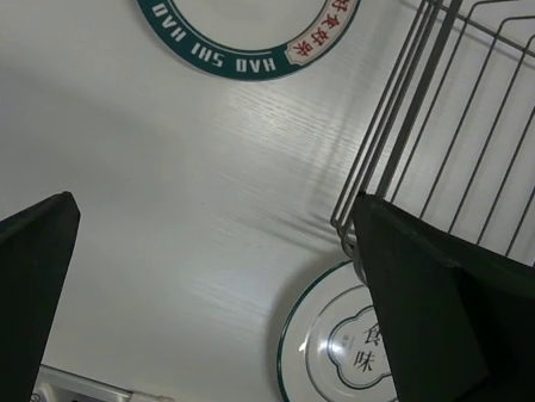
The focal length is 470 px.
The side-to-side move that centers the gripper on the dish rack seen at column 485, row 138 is 8.9 inches right.
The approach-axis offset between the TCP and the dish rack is 7.1 inches.
